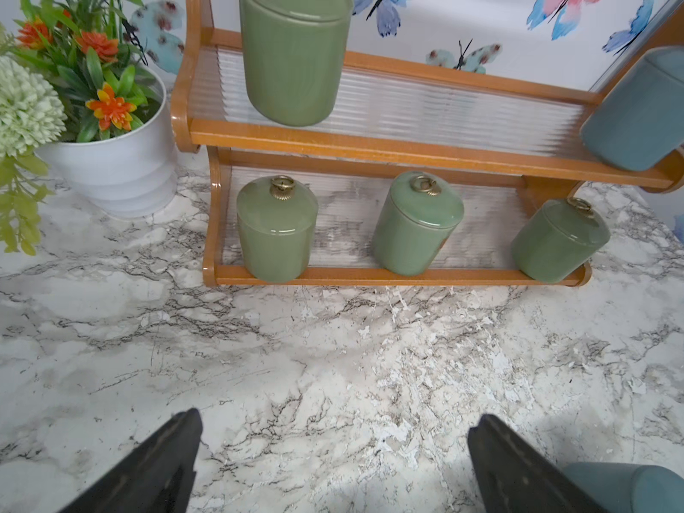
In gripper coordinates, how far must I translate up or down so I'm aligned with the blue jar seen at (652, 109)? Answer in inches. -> The up/down move of the end effector in its own frame that lines it up with the blue jar seen at (652, 109) is 3.4 inches up.
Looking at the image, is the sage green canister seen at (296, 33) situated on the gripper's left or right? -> Left, no doubt.
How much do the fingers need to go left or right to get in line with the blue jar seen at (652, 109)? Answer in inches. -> My estimate is 10.3 inches right.
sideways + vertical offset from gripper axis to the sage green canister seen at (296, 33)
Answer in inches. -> Move the gripper 0.9 inches left and 4.9 inches up.
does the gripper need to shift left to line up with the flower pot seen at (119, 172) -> yes
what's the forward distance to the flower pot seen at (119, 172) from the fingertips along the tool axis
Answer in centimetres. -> Close to 21.4 centimetres.
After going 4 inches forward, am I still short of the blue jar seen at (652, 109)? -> yes
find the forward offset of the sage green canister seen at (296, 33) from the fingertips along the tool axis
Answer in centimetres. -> I'd say 15.4 centimetres.
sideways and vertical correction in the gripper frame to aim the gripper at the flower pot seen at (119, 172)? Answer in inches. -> The sideways and vertical offset from the gripper's axis to the flower pot seen at (119, 172) is 7.9 inches left and 1.4 inches up.
